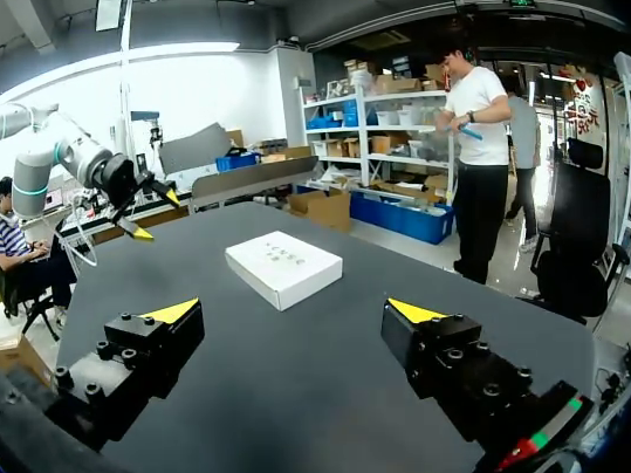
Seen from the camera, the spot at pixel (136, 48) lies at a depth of 1.69 m.
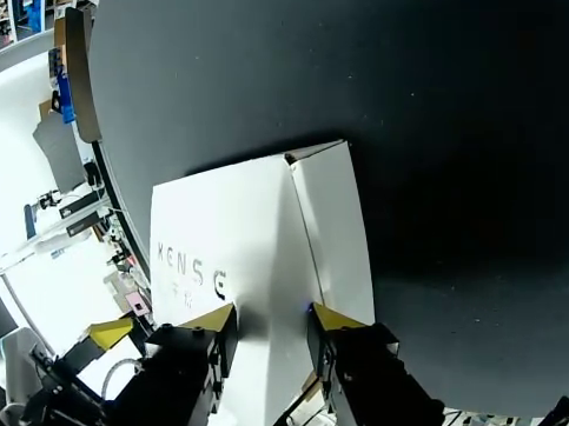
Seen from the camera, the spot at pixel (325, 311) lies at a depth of 0.10 m.
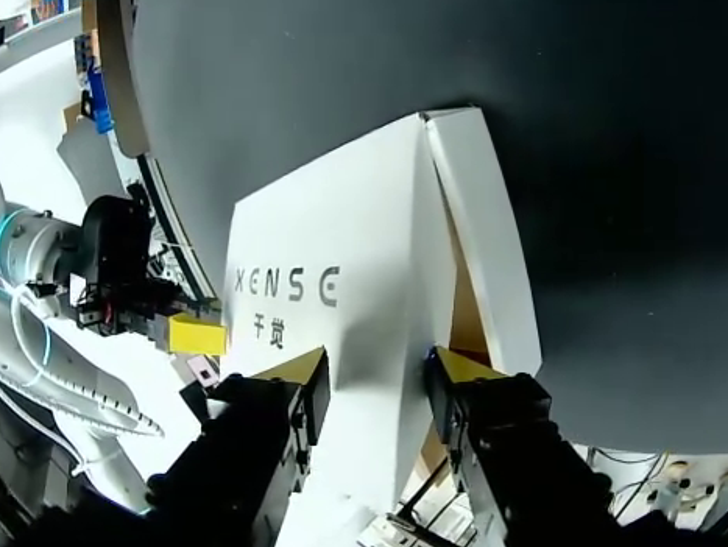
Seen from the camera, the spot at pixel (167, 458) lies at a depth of 2.68 m.
